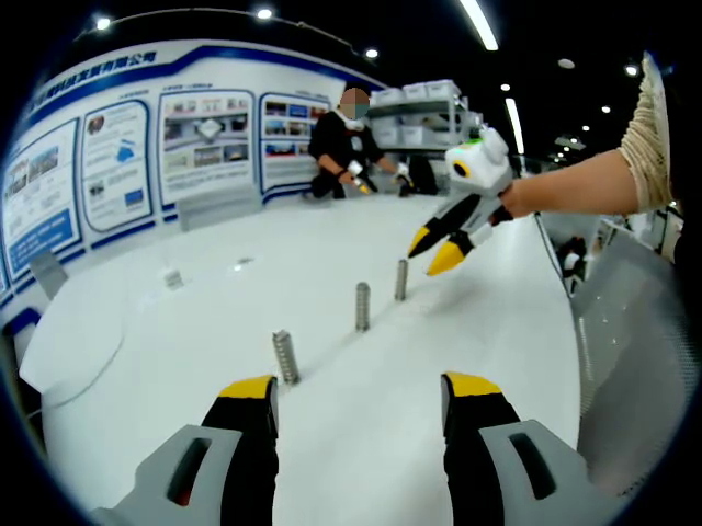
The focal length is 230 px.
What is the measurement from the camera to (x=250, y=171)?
1935 millimetres

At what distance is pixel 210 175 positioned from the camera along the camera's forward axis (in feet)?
5.41

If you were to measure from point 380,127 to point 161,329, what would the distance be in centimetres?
339.2

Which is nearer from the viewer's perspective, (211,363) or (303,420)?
(303,420)

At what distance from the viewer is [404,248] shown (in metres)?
0.53

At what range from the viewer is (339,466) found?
117 millimetres

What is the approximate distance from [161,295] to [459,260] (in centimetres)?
49.0

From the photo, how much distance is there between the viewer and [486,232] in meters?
0.25

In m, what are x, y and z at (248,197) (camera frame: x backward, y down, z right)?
(-1.016, -0.344, -0.519)

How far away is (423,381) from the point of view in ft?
0.62

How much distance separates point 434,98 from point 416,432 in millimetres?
2719

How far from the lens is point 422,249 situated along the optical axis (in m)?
0.30

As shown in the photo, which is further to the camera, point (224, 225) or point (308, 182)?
point (308, 182)

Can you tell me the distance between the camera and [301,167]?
92.43 inches

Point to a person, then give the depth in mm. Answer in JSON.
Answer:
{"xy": [346, 141], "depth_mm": 1321}

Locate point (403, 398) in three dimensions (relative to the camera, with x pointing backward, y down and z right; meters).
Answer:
(-0.173, 0.111, 0.041)

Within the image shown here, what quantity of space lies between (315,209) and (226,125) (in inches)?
59.65

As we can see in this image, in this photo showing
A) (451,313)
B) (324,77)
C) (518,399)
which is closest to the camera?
(518,399)
